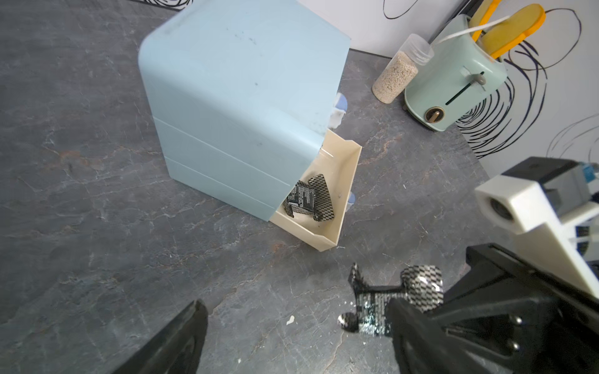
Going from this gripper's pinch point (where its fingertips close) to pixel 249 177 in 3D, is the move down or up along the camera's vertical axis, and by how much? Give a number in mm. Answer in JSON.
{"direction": "up", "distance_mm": 61}

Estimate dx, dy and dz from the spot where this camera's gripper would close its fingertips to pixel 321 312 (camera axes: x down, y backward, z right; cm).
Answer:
(9.6, -17.0, 3.1)

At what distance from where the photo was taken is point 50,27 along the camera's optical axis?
0.285m

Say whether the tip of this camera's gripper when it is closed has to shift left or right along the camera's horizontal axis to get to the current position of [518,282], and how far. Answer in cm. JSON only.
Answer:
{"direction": "right", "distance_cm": 16.6}

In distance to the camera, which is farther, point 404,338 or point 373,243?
point 373,243

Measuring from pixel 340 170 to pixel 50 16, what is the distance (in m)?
0.468

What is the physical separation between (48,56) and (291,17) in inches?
12.63

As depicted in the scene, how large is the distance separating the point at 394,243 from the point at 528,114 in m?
0.530

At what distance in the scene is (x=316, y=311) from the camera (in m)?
0.264

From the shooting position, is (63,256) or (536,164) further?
(63,256)

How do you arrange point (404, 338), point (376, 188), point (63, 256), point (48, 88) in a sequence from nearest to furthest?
point (404, 338) < point (63, 256) < point (48, 88) < point (376, 188)

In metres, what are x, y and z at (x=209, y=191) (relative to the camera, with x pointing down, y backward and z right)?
(0.003, -0.253, -0.106)

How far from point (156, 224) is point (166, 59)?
0.574ft

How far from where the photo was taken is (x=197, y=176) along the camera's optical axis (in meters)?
0.230

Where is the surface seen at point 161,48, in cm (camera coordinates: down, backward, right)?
(-8.3, -13.2, -8.6)

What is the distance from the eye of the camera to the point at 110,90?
28.0cm

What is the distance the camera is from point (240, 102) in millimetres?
139

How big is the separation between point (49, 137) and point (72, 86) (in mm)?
75

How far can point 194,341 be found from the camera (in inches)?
3.28

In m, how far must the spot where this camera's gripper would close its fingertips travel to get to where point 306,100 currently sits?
0.133

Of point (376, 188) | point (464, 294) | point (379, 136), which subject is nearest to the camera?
point (464, 294)

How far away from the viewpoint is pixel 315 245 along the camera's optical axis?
276 millimetres

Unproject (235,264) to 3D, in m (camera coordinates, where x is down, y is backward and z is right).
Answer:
(0.085, -0.251, -0.074)

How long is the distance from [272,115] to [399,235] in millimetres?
321

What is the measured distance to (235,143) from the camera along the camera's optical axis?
16.6cm

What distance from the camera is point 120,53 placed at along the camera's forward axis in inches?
12.15
